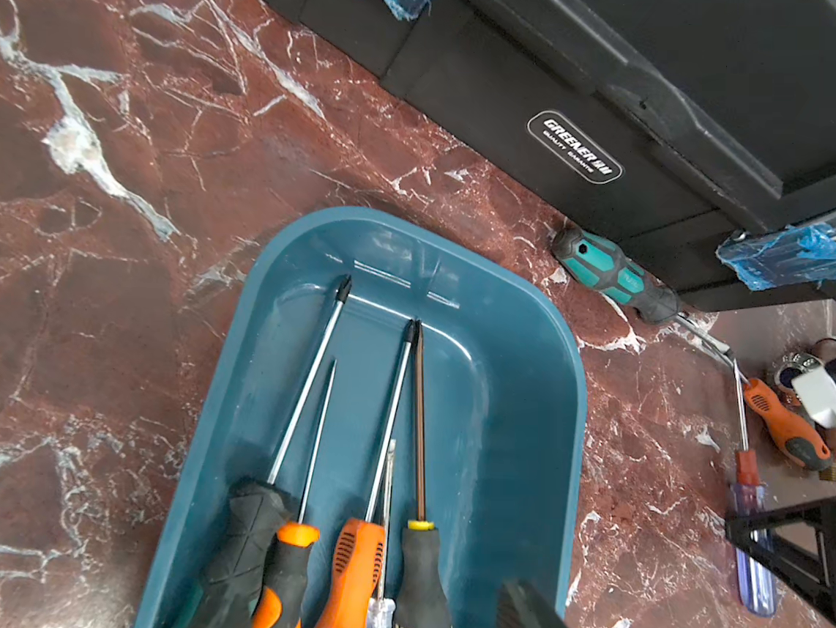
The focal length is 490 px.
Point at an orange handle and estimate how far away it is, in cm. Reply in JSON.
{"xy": [796, 437], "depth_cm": 36.6}
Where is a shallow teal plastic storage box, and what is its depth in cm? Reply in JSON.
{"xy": [508, 400], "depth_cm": 26.9}
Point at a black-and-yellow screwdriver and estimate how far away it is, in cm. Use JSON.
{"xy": [420, 604], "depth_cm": 23.1}
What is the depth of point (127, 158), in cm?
23.0
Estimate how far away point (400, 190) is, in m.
0.286
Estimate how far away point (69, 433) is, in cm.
20.5
